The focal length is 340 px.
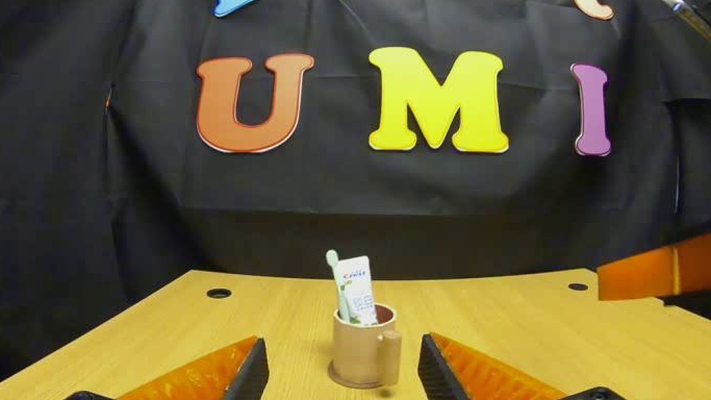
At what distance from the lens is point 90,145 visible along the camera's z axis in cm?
61.5

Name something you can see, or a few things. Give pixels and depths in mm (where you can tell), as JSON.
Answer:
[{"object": "pale green toothbrush", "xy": [332, 263]}, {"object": "round coaster", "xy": [344, 382], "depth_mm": 350}, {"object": "wooden table", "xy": [581, 333], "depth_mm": 422}]

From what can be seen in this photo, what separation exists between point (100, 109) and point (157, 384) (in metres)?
0.86

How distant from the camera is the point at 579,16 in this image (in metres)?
0.71

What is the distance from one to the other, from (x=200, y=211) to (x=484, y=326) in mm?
667

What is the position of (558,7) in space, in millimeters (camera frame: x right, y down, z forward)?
(638, -682, 729)

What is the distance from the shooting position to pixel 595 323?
44.8 cm

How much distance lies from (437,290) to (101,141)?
0.91 meters

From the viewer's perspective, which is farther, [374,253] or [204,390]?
[374,253]

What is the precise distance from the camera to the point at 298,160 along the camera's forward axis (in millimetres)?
743

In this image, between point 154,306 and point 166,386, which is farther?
point 154,306

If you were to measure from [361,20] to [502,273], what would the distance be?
81.7 centimetres

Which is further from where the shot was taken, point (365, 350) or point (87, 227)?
point (87, 227)

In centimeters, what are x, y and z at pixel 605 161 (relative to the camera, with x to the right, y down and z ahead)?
(71.4, -12.6, 75.2)

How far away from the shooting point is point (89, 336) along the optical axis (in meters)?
0.34

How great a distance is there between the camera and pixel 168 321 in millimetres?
462

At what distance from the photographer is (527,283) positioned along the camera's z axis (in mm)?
696

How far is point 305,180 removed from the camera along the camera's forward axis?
0.74 m
